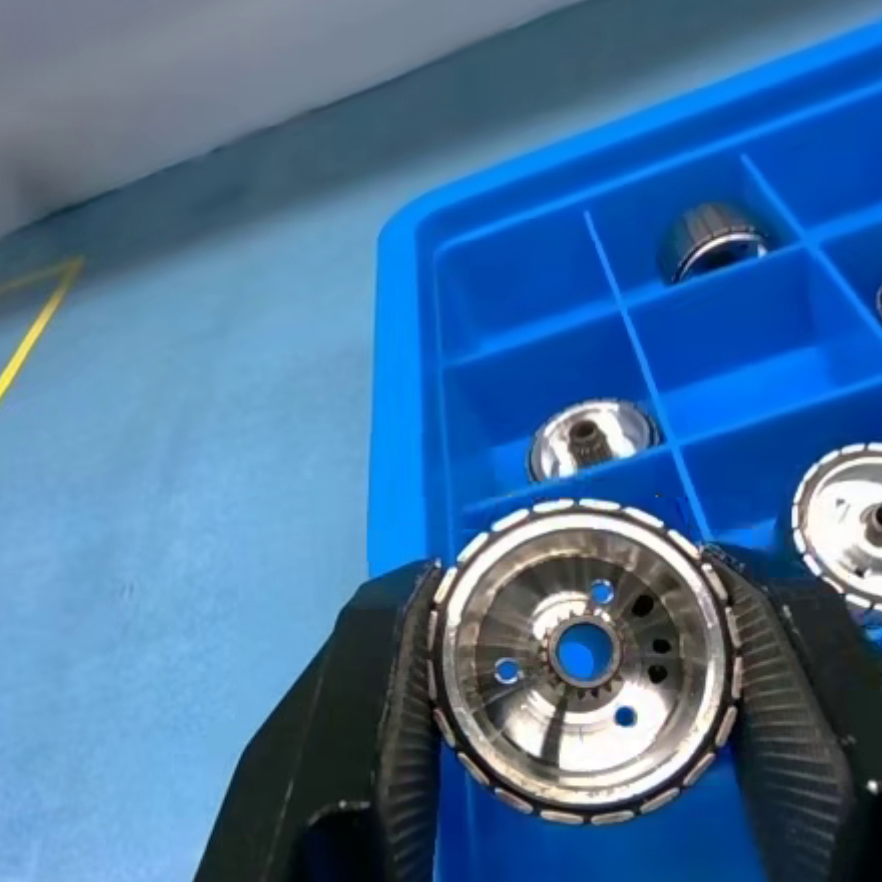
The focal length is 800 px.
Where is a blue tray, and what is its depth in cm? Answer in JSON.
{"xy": [524, 299], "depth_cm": 25.5}
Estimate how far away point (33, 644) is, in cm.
27.8
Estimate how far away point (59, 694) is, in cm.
25.7
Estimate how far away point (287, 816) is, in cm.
6.3
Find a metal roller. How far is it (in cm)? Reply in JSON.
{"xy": [586, 684], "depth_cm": 9.7}
